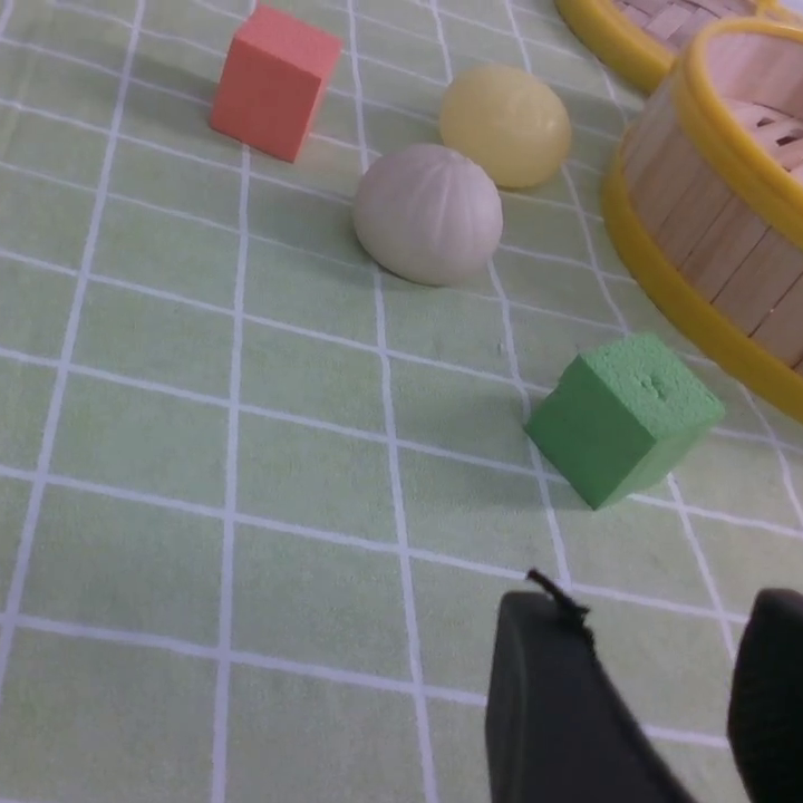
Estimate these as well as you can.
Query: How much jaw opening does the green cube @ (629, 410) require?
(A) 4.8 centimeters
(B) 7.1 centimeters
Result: (A) 4.8 centimeters
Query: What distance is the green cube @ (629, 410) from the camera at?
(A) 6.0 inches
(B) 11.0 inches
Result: (B) 11.0 inches
